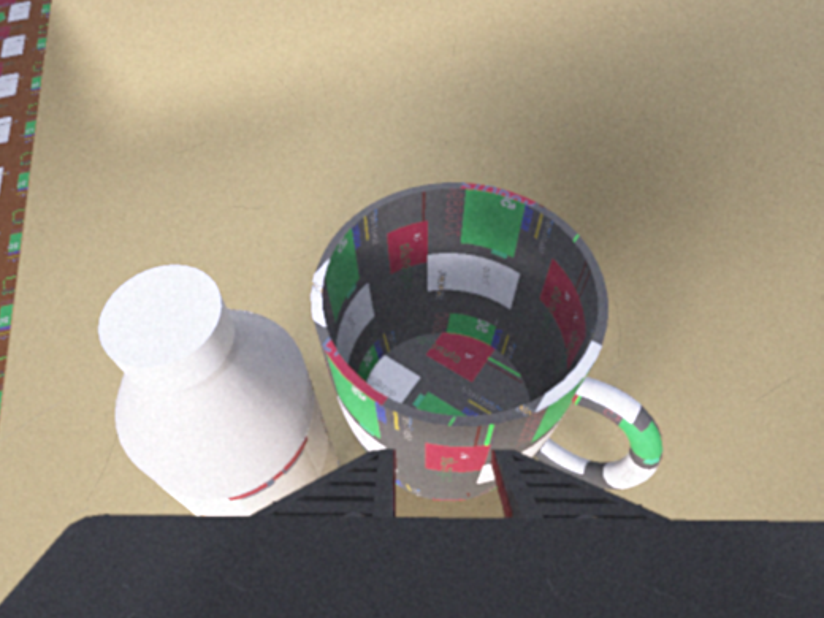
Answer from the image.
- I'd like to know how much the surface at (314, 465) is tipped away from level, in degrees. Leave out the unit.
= 90
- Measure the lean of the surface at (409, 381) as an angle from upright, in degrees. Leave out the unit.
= 90
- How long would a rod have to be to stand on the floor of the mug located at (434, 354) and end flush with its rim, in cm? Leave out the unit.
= 9.6
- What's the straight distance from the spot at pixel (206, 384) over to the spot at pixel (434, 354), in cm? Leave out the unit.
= 15.3
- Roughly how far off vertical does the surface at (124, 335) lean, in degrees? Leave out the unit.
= 90
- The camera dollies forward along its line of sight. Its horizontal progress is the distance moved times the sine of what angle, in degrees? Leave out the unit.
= 33
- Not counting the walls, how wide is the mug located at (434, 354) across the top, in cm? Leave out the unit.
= 9.0
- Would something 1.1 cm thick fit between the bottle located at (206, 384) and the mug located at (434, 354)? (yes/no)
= No
